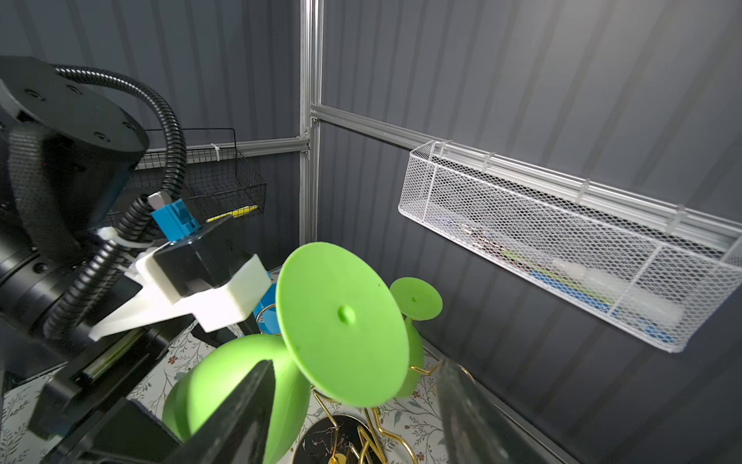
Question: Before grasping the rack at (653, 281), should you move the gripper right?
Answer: Yes

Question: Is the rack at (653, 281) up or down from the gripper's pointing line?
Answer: Move the gripper down.

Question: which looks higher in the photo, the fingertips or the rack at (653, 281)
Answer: The rack at (653, 281) is higher in the photo.

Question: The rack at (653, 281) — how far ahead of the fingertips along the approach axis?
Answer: Still 15.9 centimetres.

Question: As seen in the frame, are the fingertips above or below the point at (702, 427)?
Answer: The fingertips appear above the point at (702, 427) in the frame.

